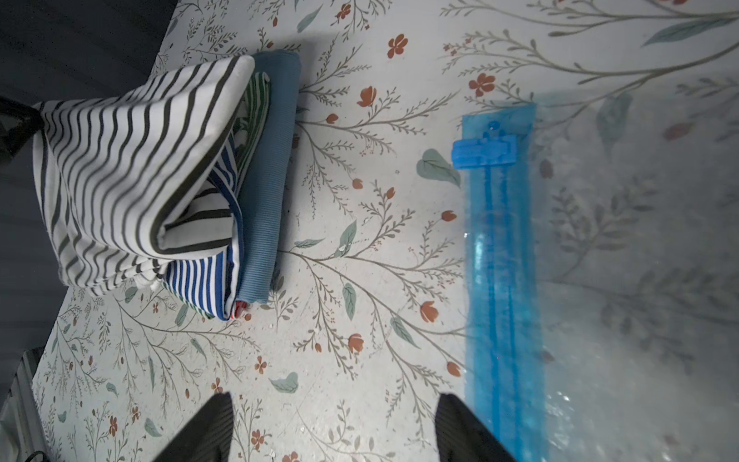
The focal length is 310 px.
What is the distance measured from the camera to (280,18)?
308 millimetres

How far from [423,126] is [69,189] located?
27.9cm

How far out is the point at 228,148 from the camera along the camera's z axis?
8.28 inches

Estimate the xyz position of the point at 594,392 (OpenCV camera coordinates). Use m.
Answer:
(0.101, 0.069, 0.149)

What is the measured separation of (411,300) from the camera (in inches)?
7.59

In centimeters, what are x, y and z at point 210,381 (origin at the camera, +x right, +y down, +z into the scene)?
(-13.9, 12.2, 24.9)

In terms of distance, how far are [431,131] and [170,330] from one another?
0.296 m

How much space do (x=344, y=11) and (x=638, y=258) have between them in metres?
0.265

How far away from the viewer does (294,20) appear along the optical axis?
0.297 meters

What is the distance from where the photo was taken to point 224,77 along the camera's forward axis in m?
0.173

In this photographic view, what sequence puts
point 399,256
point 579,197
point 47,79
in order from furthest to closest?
1. point 47,79
2. point 399,256
3. point 579,197

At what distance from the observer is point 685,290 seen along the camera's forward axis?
0.145 m

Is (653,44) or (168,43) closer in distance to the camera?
(653,44)

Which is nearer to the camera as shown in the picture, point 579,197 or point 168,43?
point 579,197

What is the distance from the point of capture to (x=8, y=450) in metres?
0.392

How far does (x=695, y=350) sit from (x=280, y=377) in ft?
0.734

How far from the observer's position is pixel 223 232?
0.638 feet

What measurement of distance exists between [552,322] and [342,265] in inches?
4.95

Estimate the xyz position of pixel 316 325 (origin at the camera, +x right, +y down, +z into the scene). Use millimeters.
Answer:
(-39, 64, 217)

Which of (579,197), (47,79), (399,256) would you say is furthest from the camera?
(47,79)

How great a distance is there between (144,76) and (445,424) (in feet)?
1.999

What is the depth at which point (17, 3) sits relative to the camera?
0.334 meters

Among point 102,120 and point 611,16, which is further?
point 102,120
